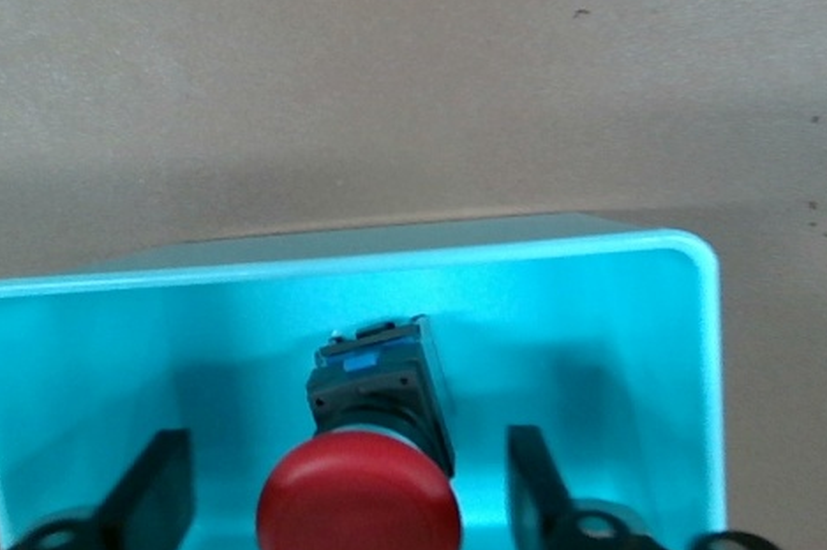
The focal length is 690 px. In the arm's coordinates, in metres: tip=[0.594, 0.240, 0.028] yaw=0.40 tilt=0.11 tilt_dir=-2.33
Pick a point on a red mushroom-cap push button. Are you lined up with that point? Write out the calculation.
Red mushroom-cap push button: pixel (358, 526)
Spot straight below the gripper: (350, 454)
Gap right in the image ≈ 0.008 m
Gap up in the image ≈ 0.009 m (measured in the arm's xy plane; from this camera angle, the point appears below the landing spot)
Image right, in the arm's axes = (cos(yaw), sin(yaw)) = (cos(0.40), sin(0.40)) = (0.921, 0.389)
Image up, in the arm's axes = (-sin(yaw), cos(yaw)) = (-0.389, 0.921)
Move = gap right × image right + gap up × image up = 0.008 × (0.921, 0.389) + 0.009 × (-0.389, 0.921) = (0.004, 0.011) m
New position = tip + move = (0.594, 0.240) + (0.004, 0.011) = (0.598, 0.251) m
Distance to move = √(0.004² + 0.011²) = 0.012 m
Lined up (within 0.02 m)? 0.012 < 0.02, so yes
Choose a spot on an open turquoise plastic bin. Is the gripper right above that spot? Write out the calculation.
Open turquoise plastic bin: pixel (651, 295)
Spot straight below the gripper: (350, 454)
Gap right in the image ≈ 0.068 m
Gap up in the image ≈ 0.041 m
Image right, in the arm's axes = (cos(yaw), sin(yaw)) = (cos(0.40), sin(0.40)) = (0.921, 0.389)
Image up, in the arm's axes = (-sin(yaw), cos(yaw)) = (-0.389, 0.921)
Move = gap right × image right + gap up × image up = 0.068 × (0.921, 0.389) + 0.041 × (-0.389, 0.921) = (0.047, 0.064) m
New position = tip + move = (0.594, 0.240) + (0.047, 0.064) = (0.641, 0.304) m
Distance to move = √(0.047² + 0.064²) = 0.079 m
Lined up (within 0.02 m)? 0.079 ≥ 0.02, so no
